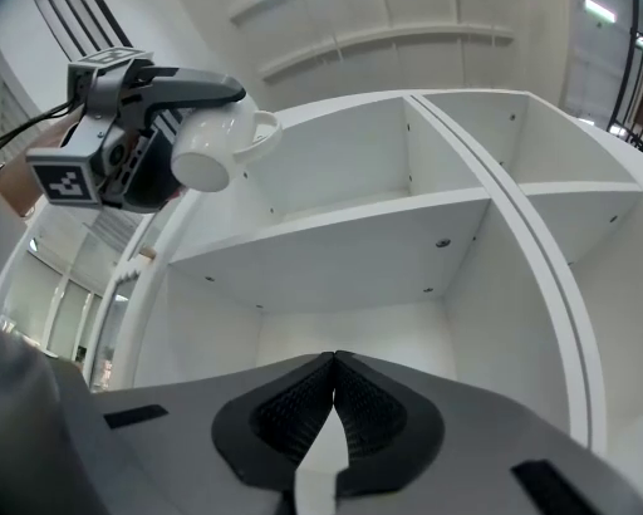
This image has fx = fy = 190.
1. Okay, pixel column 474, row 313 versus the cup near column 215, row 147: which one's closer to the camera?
The nearer one is the cup near column 215, row 147.
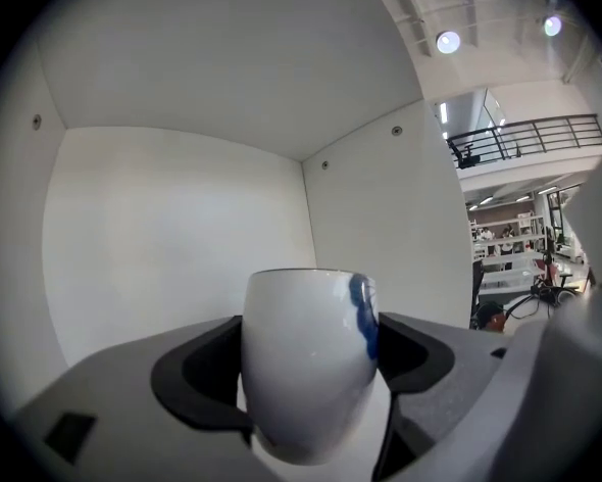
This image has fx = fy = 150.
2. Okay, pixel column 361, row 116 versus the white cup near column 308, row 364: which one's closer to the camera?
The nearer one is the white cup near column 308, row 364.
